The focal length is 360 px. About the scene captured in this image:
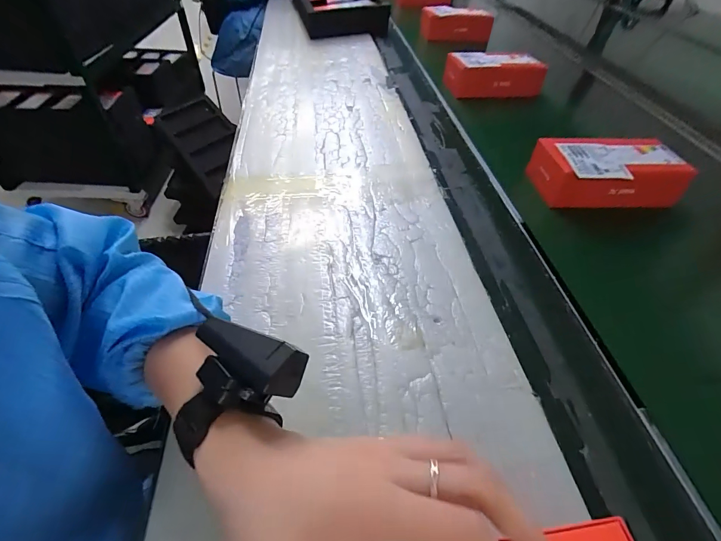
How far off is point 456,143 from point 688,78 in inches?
57.78

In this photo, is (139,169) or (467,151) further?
(139,169)

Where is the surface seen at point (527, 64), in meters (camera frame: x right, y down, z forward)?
(0.327, -0.403, 0.709)

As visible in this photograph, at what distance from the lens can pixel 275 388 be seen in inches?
8.24

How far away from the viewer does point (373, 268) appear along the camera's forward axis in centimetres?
41.4

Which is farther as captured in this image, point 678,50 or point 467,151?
point 678,50

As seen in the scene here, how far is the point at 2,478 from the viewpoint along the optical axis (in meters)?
0.19

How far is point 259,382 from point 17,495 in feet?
0.48

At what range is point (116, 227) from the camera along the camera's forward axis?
30.5 centimetres

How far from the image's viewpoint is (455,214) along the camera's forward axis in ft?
1.57

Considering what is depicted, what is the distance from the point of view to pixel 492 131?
2.859 ft

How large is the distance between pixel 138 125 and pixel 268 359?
1712mm

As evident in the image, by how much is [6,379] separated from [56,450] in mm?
61

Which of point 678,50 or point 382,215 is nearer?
point 382,215

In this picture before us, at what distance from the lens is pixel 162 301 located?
0.901 ft

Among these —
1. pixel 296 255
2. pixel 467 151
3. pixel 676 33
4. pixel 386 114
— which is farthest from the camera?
pixel 676 33

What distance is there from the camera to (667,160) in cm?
48.3

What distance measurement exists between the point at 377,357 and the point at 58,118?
5.508 feet

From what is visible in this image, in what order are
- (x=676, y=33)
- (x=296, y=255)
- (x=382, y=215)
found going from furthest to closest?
(x=676, y=33)
(x=382, y=215)
(x=296, y=255)

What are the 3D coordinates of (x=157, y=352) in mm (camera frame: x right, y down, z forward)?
(-143, 58, 255)

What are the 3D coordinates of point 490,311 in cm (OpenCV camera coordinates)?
(13.5, 4.2, 37.6)

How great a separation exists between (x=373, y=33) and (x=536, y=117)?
0.53 meters

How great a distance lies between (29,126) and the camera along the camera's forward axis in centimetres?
136.7
